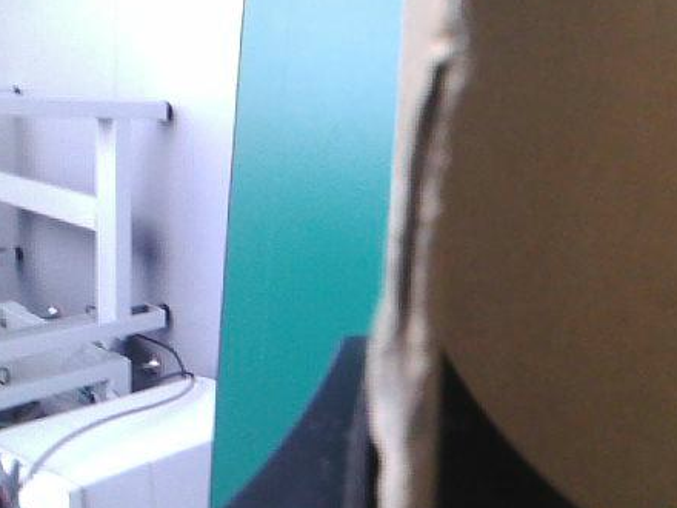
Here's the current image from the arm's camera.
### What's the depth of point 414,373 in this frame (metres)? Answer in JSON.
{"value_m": 0.103}

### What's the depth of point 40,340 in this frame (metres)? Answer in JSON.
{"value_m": 1.843}

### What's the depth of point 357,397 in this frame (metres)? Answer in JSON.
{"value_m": 0.097}

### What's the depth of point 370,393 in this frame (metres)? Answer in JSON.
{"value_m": 0.099}

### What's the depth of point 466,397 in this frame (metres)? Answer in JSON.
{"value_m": 0.096}

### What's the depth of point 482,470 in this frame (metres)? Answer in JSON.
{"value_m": 0.080}

